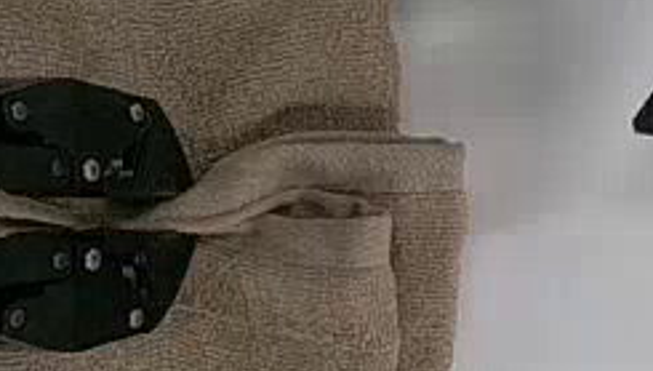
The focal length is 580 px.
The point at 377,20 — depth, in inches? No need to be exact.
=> 9 inches
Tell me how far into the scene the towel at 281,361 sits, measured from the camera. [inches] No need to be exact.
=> 8 inches
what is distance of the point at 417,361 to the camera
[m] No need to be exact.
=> 0.23 metres
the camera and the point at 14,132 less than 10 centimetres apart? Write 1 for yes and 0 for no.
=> 0
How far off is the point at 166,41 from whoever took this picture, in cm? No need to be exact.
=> 22 centimetres
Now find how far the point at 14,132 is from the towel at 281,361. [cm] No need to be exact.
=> 12 centimetres
